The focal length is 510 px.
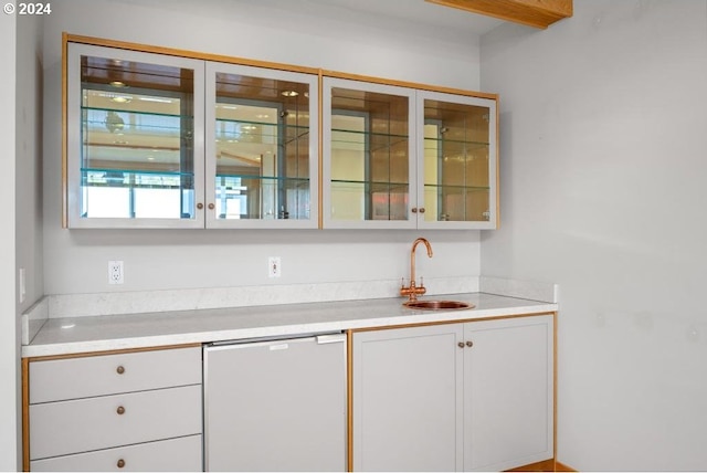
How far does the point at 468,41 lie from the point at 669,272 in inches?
74.0

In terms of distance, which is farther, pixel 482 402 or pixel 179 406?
pixel 482 402

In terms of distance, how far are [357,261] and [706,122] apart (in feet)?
5.80

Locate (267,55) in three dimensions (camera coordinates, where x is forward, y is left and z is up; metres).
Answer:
(2.72, 0.46, 0.97)

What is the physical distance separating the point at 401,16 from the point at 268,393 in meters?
2.26

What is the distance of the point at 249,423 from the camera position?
2.04 meters

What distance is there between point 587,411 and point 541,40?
2005 millimetres

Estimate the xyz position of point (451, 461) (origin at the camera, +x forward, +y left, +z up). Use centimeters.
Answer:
(244, -47, -108)

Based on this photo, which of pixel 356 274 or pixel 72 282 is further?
pixel 356 274

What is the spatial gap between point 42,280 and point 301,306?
46.6 inches

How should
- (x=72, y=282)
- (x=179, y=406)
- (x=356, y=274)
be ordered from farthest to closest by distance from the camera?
(x=356, y=274), (x=72, y=282), (x=179, y=406)

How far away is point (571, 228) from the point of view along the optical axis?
266cm

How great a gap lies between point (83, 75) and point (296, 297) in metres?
1.43

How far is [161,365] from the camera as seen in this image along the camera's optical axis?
1908 millimetres

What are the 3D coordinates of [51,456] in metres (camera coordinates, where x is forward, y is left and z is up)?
(1.76, 1.04, -0.76)

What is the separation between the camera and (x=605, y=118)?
2.49 metres

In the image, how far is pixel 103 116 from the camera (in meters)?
2.16

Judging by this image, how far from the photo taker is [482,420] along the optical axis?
2.53 m

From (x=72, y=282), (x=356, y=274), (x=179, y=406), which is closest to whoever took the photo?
(x=179, y=406)

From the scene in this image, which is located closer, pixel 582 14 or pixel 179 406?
pixel 179 406

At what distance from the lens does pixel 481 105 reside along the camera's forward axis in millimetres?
2918

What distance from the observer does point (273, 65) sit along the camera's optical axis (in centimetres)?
240

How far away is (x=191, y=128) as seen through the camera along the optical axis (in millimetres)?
2283
